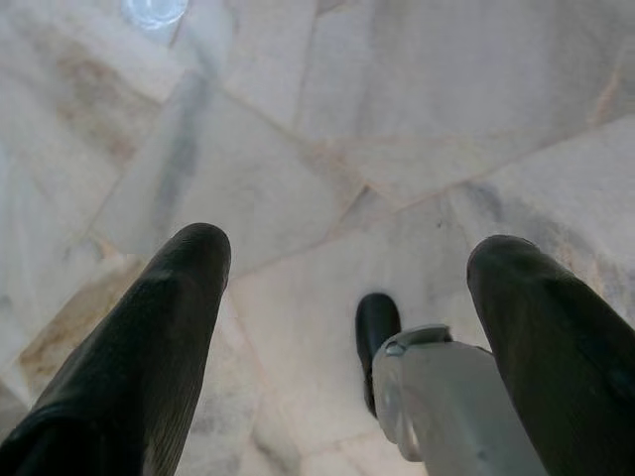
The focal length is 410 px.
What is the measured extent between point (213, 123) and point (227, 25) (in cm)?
15.7

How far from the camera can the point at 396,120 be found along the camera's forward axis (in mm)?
628

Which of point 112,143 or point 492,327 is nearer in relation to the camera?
point 492,327

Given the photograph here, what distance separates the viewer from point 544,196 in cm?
62.4

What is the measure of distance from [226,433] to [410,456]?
0.461m

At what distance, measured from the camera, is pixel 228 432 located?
0.644 m

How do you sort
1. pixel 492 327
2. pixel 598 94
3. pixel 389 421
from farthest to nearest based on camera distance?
pixel 598 94 → pixel 389 421 → pixel 492 327

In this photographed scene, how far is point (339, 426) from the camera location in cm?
63.9

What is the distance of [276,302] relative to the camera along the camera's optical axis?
63.8cm

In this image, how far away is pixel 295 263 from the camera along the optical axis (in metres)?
0.637

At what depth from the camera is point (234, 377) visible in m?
0.641

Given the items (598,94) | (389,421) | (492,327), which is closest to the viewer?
(492,327)

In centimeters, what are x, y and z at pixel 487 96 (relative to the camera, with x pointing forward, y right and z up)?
(62.2, 26.0, 21.7)

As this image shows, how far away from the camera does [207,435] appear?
0.646m

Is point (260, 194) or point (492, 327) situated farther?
point (260, 194)

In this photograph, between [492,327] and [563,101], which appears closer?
[492,327]

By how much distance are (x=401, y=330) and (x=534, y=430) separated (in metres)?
0.572

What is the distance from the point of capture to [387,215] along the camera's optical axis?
63.1cm

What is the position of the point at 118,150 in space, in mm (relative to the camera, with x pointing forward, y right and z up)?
(652, -326, 140)

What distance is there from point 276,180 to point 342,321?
245mm

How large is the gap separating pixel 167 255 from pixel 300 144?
22.46 inches

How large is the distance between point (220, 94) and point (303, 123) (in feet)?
0.458

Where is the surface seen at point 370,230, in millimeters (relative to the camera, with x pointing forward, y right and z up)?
(632, 79, 10)
